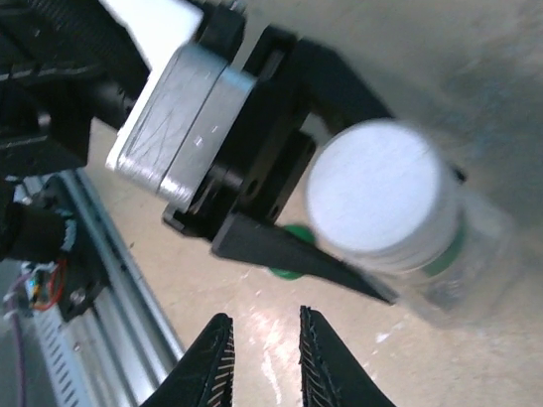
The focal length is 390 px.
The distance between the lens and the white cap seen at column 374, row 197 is 104 millimetres.
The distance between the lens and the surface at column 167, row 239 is 366 millimetres.
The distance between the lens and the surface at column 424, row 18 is 296 millimetres.
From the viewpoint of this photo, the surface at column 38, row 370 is 410 millimetres away.
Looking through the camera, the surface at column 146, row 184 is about 105 millimetres away.
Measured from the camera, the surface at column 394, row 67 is 297 millimetres away.
